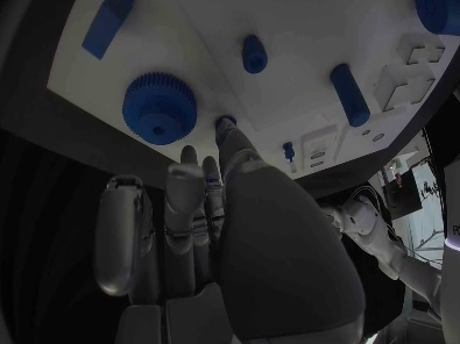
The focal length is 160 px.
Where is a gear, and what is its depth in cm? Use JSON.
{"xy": [160, 107], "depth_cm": 9.4}
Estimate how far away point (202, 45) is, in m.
0.081
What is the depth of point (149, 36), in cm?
6.5
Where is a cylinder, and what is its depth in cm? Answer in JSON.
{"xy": [349, 94], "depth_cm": 8.5}
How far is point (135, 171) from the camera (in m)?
0.194
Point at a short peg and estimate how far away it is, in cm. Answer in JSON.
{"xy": [254, 54], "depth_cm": 6.8}
